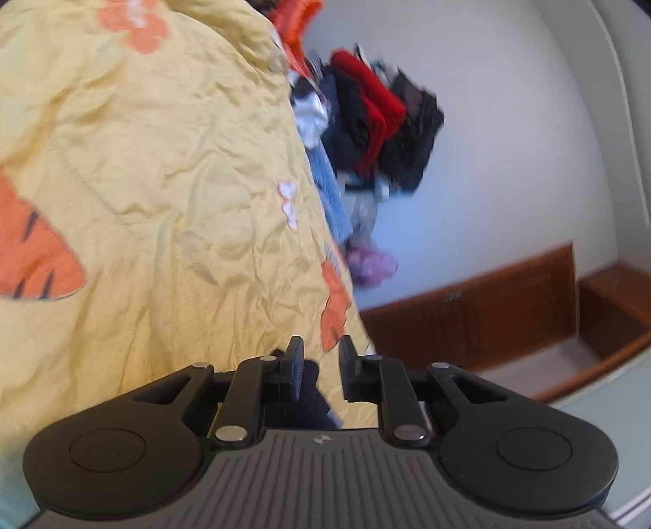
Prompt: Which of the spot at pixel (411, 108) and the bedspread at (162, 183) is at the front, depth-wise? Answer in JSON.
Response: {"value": "bedspread at (162, 183)"}

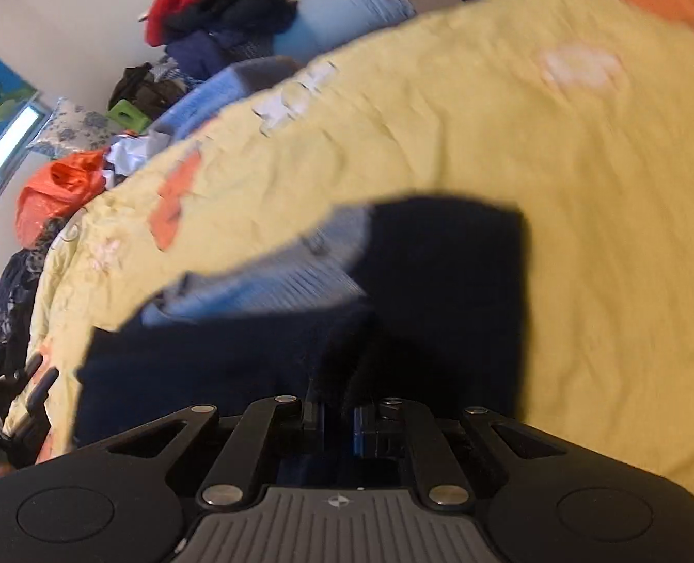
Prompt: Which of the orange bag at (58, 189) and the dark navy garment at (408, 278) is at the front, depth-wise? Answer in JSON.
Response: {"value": "dark navy garment"}

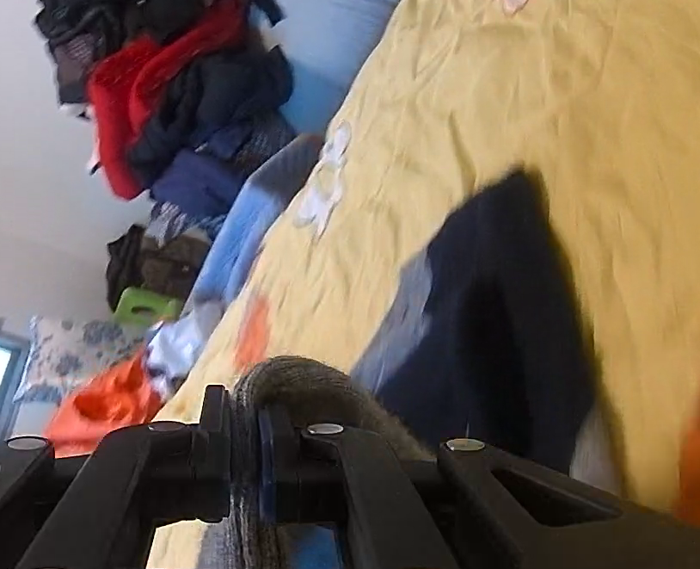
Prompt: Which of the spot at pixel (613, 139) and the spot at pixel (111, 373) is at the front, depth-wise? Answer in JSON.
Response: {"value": "spot at pixel (613, 139)"}

